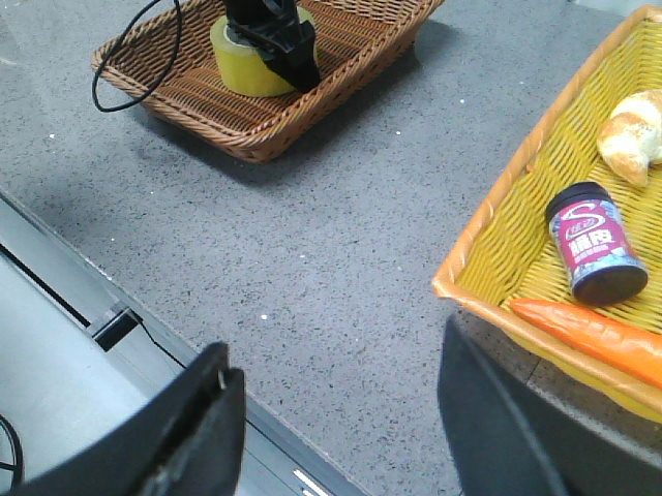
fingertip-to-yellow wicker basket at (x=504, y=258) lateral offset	right: 12.1 centimeters
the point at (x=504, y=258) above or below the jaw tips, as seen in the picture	above
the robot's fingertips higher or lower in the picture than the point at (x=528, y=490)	higher
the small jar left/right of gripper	right
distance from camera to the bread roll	41.8 centimeters
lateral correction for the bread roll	right: 24.1 centimeters
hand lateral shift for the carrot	right: 17.8 centimeters
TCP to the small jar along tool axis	20.7 centimeters
